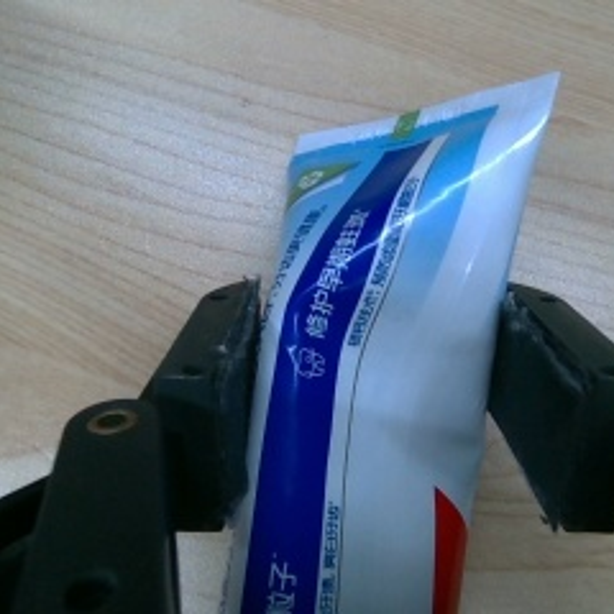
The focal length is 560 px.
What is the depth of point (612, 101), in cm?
13.8
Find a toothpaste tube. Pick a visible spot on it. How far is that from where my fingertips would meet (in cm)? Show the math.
Where the fingertips would meet: at (375, 339), depth ~ 11.2 cm
Toothpaste tube: at (410, 182), depth ~ 9.4 cm
Forward = object depth - fingertip depth = 9.4 - 11.2 = -1.8 cm
Right of the fingertips ~ 0.4 cm
Down from the fingertips ~ -2.7 cm
Distance = sqrt(forward**2 + right**2 + down**2) = sqrt((-1.8)**2 + 0.4**2 + (-2.7)**2) = 3.3 cm
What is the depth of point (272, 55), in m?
0.136
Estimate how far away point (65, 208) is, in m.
0.125
